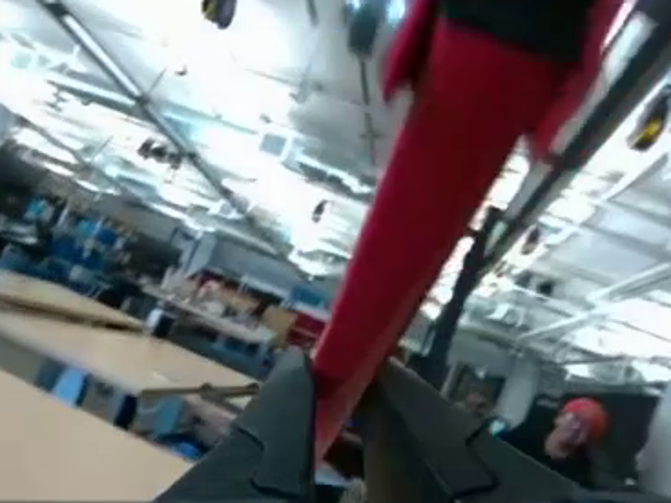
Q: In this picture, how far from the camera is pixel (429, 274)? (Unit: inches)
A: Depth: 3.2 inches.
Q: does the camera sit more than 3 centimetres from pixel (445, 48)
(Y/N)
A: Y
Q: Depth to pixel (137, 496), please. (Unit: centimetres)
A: Maybe 88.0 centimetres.
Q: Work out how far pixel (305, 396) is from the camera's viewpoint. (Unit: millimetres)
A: I'd estimate 84 millimetres.
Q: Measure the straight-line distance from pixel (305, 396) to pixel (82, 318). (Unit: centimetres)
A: Somewhere around 297.6 centimetres.
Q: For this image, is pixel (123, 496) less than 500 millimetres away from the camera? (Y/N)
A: N
